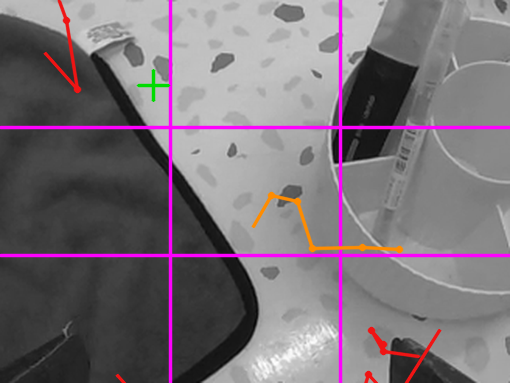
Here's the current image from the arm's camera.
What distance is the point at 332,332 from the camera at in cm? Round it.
35 cm
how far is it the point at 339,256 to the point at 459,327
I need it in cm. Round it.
9 cm
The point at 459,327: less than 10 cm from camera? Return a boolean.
False
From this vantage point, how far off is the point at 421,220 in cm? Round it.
32 cm
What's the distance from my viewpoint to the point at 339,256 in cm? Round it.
32 cm
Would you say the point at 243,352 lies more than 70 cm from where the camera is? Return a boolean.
False
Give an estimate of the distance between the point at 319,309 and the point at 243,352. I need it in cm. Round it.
5 cm
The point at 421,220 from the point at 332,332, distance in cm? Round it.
9 cm
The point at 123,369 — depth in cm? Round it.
34 cm
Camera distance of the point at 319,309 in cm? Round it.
36 cm
